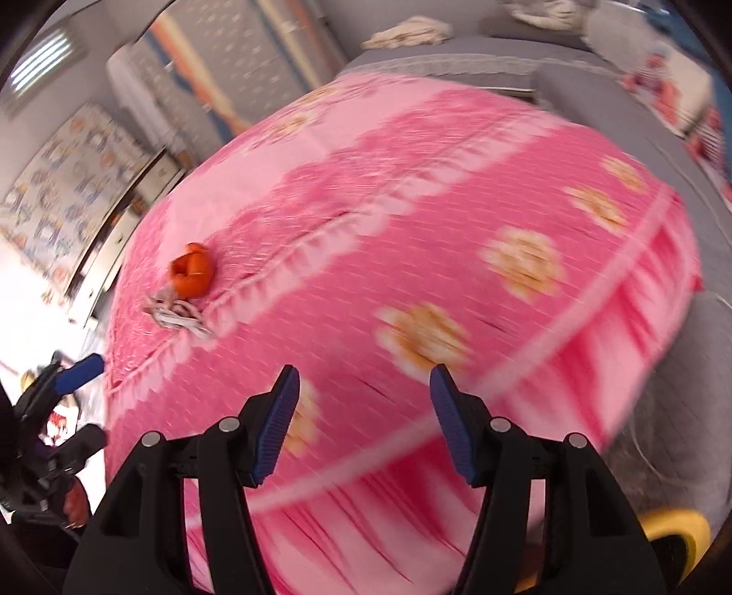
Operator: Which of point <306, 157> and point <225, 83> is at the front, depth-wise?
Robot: point <306, 157>
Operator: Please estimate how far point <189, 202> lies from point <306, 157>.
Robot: 25.4 cm
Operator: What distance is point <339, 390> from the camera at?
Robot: 14.9 cm
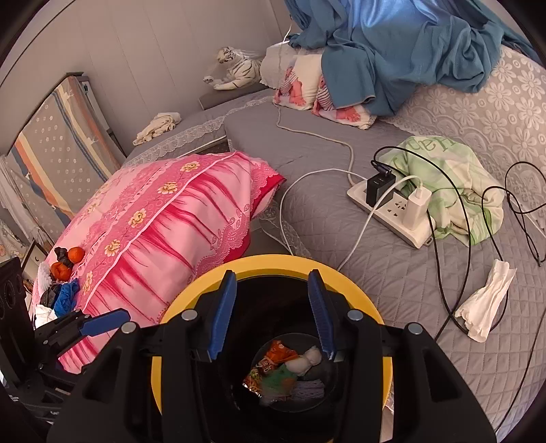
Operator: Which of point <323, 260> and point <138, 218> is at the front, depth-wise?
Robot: point <138, 218>
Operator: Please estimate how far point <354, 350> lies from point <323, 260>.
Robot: 37.6 cm
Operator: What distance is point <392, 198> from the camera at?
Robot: 37.7 cm
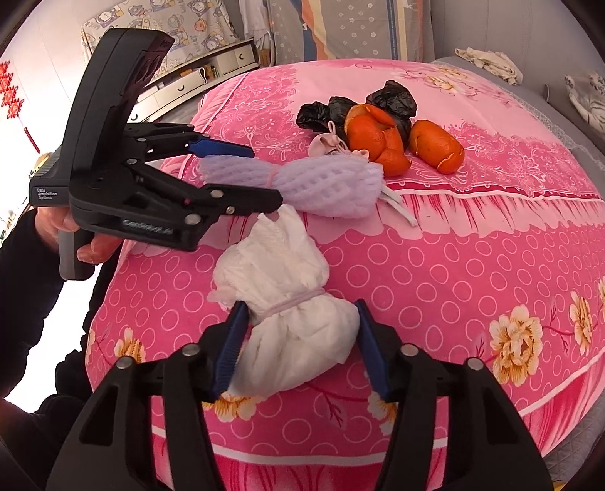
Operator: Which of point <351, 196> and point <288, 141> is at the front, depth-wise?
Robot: point <351, 196>
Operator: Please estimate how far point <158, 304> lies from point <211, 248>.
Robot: 5.7 cm
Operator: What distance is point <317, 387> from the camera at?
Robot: 10.1 cm
